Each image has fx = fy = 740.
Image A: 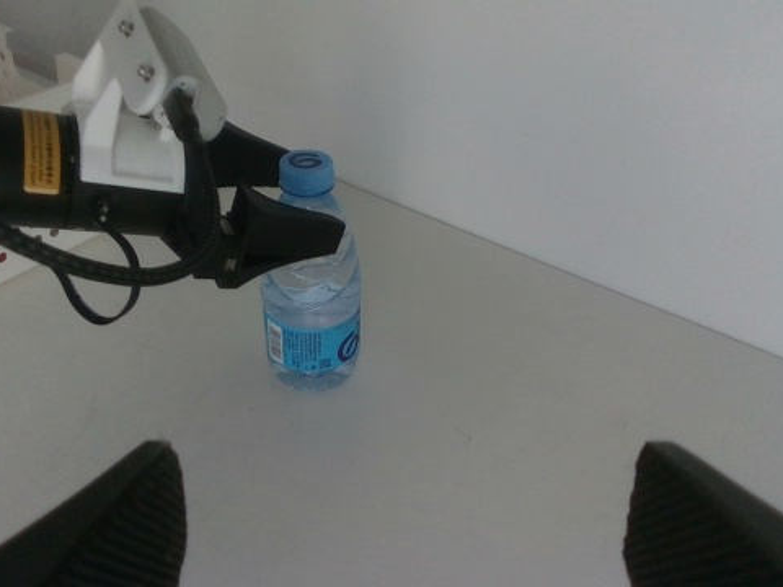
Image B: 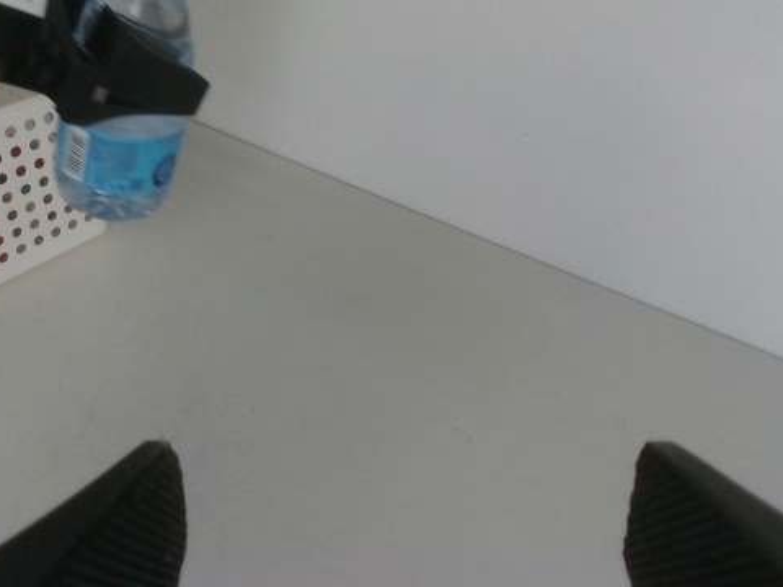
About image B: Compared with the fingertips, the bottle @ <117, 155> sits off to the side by 12.8 cm left.
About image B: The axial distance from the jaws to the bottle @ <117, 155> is 25.5 cm.
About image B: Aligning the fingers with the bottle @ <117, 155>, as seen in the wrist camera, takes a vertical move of 1.3 cm up.
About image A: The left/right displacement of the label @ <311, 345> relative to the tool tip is 4.5 cm left.
